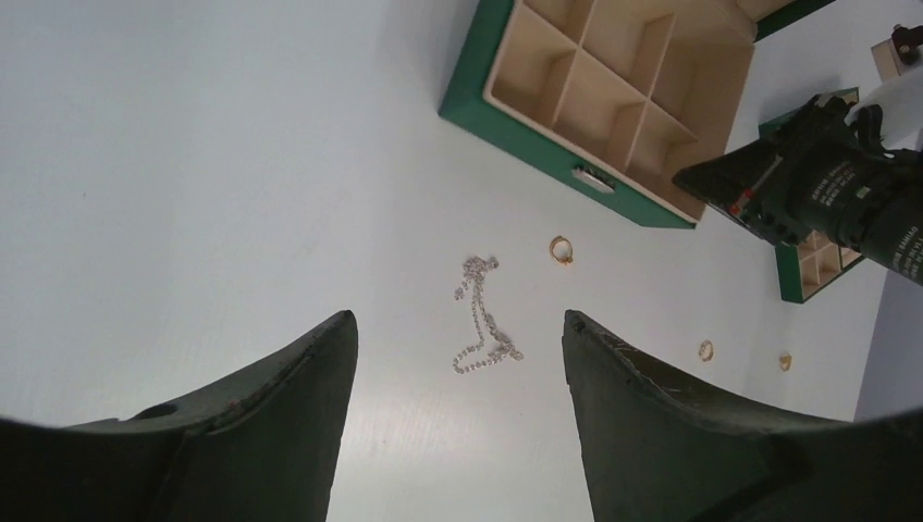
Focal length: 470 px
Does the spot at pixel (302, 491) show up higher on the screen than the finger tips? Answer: No.
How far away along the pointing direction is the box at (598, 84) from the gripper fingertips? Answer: About 27.6 centimetres, forward only.
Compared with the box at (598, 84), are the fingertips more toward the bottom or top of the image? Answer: The fingertips are closer to the bottom edge than the box at (598, 84).
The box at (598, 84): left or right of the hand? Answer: Right, no doubt.
